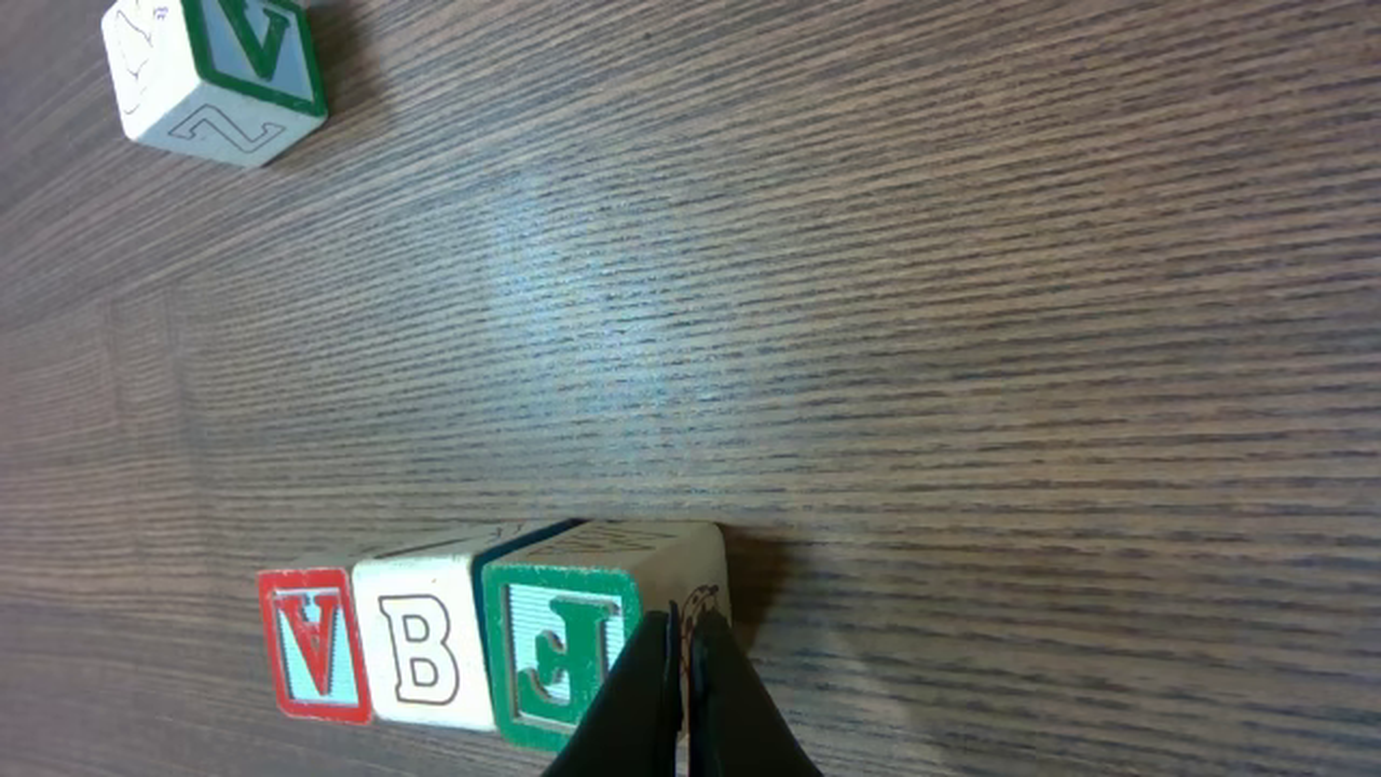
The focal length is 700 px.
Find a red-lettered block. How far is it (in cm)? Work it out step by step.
Location: (305, 594)
Edge pixels: (301, 567), (325, 719)
Size in pixels = sqrt((325 - 301)^2 + (719 - 567)^2) = 154 px
True size: about 2.9 cm
Depth = focal length * true size / size in pixels = 700 * 2.9 / 154 = 13.2 cm
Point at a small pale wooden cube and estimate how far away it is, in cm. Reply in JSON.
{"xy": [212, 61], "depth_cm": 14.3}
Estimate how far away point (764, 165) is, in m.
0.12
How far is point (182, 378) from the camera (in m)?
0.20
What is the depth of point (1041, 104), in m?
0.10
